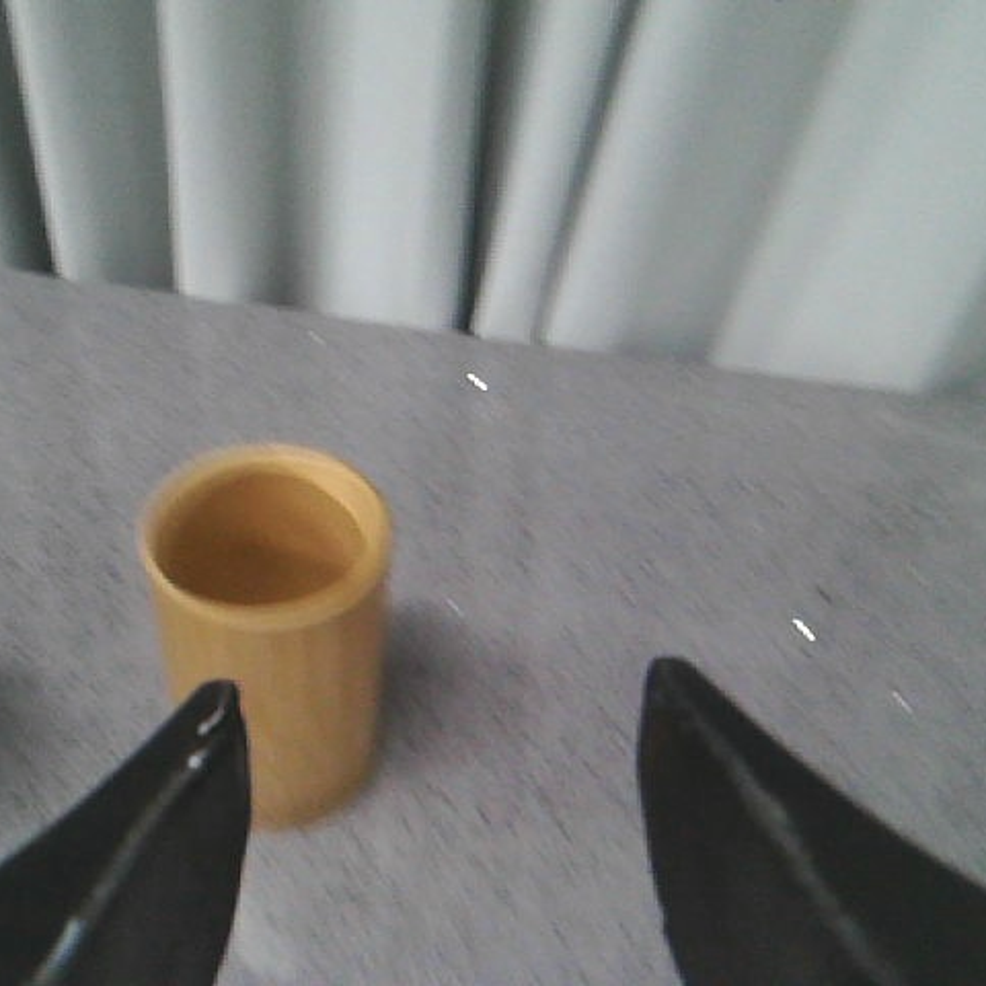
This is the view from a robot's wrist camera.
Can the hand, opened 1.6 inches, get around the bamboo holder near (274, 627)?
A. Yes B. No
B.
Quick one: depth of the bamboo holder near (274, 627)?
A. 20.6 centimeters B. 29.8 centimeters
B.
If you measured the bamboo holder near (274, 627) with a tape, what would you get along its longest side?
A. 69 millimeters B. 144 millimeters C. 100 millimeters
B.
